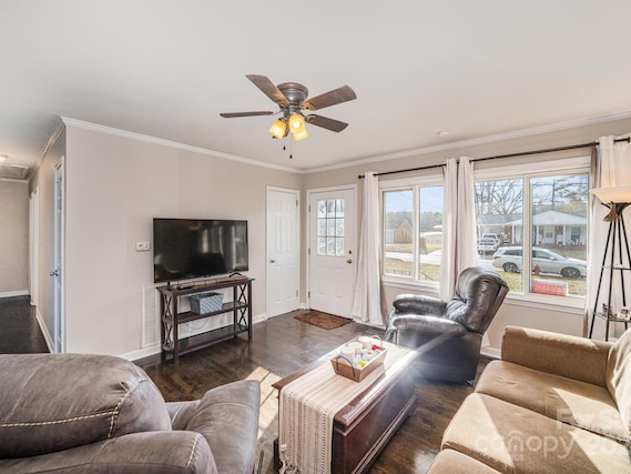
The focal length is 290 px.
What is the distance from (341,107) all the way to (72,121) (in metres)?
2.59

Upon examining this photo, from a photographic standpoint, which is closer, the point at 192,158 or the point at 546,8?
the point at 546,8

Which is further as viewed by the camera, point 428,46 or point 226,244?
point 226,244

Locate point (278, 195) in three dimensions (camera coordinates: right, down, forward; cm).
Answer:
(-62, -69, 488)

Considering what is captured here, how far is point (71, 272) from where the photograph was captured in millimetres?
2832

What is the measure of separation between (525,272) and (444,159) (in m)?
1.61

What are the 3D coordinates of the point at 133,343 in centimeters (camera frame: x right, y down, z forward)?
(-204, 119, 326)

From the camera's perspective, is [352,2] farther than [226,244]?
No

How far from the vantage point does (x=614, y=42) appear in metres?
1.69

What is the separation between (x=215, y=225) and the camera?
12.5 ft

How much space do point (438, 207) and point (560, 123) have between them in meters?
1.45

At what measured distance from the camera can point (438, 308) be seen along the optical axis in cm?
318

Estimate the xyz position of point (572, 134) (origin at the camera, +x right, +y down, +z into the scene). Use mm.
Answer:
(2573, -1020, 2902)

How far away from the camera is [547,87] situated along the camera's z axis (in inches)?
86.6

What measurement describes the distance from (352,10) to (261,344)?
342 cm

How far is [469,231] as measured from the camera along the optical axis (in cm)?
338

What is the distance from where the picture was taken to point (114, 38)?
65.1 inches

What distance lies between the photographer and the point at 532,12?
1.47 metres

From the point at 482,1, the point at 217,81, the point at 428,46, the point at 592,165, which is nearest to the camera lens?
the point at 482,1

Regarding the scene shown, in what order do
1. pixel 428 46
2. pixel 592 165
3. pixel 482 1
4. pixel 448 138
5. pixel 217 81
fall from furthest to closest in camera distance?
pixel 448 138 → pixel 592 165 → pixel 217 81 → pixel 428 46 → pixel 482 1

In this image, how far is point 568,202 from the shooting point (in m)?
3.01

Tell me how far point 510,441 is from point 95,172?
3870 millimetres

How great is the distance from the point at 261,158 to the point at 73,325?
9.72 feet
